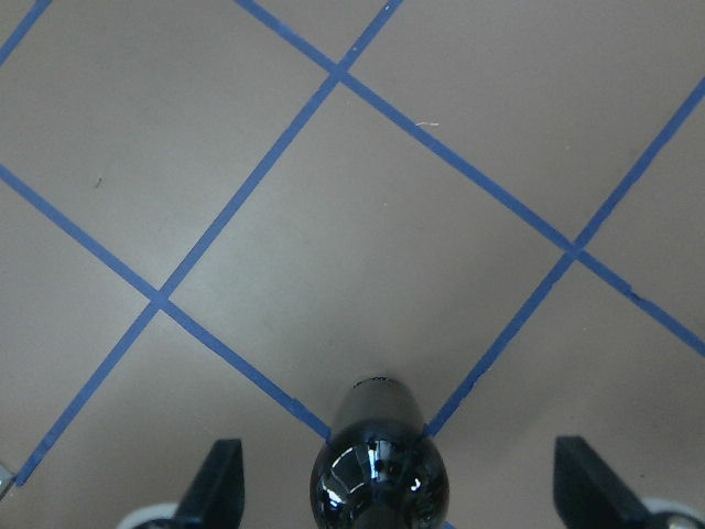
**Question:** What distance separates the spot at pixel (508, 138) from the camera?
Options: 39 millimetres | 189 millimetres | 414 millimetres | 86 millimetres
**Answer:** 414 millimetres

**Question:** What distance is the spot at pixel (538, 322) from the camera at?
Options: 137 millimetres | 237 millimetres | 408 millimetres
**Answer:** 408 millimetres

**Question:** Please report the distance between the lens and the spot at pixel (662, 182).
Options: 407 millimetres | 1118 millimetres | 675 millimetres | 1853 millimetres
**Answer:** 407 millimetres

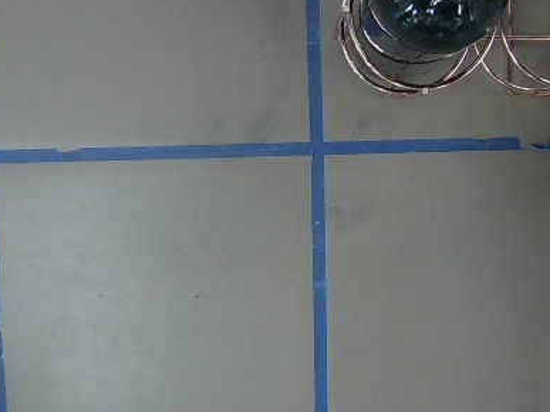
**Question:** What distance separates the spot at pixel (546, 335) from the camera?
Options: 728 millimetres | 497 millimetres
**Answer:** 497 millimetres

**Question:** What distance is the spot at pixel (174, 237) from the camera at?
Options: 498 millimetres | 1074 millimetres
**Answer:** 498 millimetres

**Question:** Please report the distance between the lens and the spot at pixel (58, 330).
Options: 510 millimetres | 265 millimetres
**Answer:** 510 millimetres

